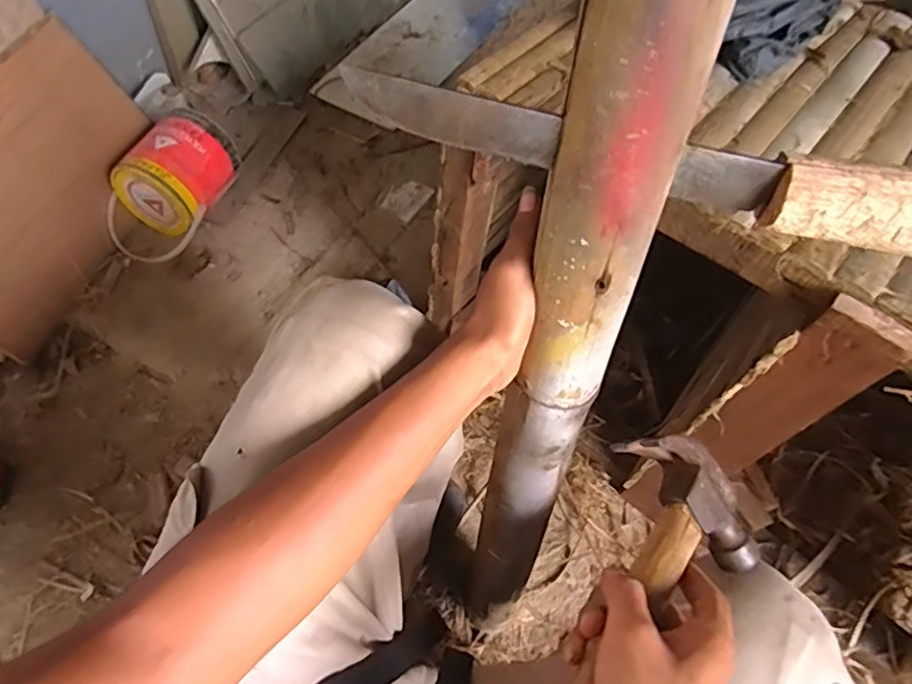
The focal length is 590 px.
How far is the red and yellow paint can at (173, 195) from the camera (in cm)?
99.8
